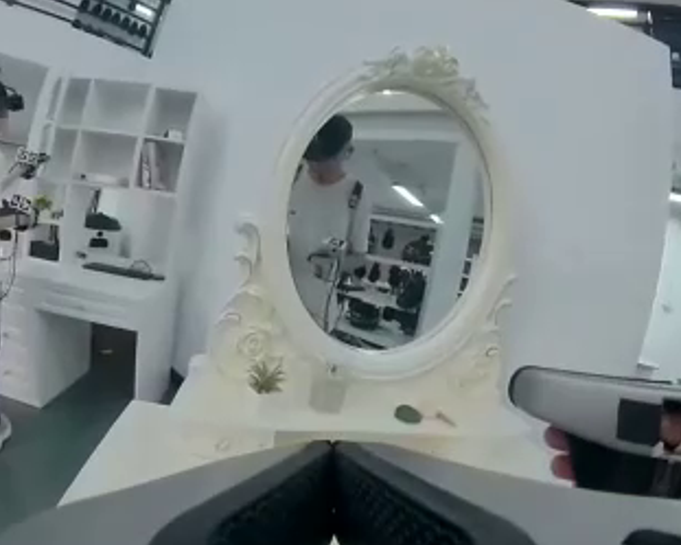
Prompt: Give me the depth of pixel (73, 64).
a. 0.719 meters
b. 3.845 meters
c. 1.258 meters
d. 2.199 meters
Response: d

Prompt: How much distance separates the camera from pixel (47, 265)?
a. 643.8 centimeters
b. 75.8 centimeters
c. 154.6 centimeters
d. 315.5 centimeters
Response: c

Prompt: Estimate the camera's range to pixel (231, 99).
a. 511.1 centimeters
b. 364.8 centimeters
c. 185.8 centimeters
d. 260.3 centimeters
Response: c

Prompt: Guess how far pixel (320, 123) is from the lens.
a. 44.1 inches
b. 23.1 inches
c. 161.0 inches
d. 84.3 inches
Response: b

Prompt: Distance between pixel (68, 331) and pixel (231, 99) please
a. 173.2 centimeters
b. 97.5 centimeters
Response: a

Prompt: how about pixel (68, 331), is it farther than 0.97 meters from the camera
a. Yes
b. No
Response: a

